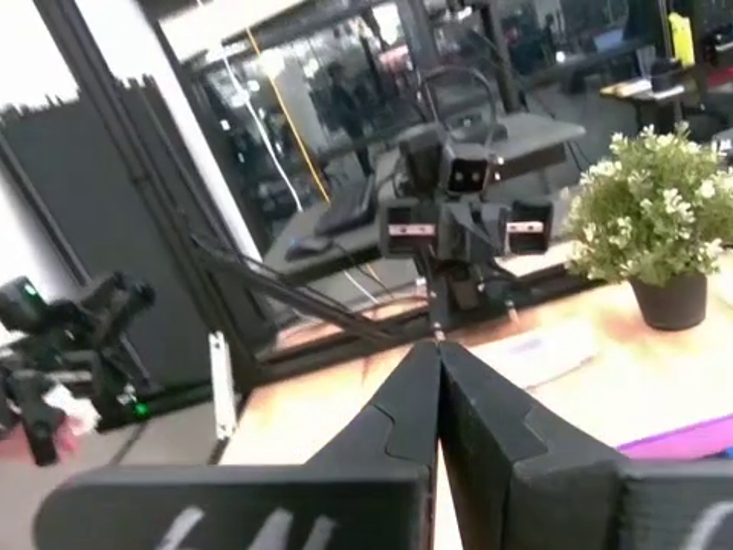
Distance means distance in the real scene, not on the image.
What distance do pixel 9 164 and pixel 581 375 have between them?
127.05 inches

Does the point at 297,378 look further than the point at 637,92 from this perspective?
No

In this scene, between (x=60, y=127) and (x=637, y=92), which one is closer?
(x=637, y=92)

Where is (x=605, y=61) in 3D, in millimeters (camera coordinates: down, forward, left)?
(-1427, 3200, -1602)

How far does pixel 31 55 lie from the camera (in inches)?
122.86

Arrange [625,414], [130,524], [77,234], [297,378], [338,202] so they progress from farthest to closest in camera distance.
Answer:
[77,234]
[338,202]
[297,378]
[625,414]
[130,524]

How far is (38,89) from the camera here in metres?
3.128

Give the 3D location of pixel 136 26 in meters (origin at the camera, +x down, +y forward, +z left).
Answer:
(-1.681, 3.410, 1.553)

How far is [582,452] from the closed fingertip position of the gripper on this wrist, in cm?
5.1

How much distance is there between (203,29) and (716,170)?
372.9 centimetres

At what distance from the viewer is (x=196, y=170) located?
3453 millimetres

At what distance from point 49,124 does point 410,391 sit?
136.14 inches

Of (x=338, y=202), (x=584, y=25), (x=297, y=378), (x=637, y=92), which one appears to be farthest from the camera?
(x=584, y=25)

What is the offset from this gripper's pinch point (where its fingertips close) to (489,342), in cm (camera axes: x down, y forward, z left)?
(6.5, 48.9, -13.4)

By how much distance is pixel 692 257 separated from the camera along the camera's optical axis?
1.504 ft

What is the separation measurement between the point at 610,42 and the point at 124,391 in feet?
11.575

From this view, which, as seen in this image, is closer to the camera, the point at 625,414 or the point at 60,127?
the point at 625,414

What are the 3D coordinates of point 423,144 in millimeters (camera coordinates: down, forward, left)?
(-148, 558, -66)

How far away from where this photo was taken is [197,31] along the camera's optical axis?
3494 mm

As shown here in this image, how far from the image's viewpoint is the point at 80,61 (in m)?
0.630

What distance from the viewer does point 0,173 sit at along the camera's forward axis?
285.1 centimetres

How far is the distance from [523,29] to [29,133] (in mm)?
3055

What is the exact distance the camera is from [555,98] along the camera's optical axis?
3.335 meters

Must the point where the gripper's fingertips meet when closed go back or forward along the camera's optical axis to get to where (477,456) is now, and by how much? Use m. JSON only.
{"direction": "back", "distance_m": 0.037}

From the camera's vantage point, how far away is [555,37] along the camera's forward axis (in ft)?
10.514

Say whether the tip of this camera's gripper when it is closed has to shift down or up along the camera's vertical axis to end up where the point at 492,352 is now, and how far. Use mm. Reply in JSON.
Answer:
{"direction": "down", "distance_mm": 74}

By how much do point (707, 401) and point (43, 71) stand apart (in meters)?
3.836
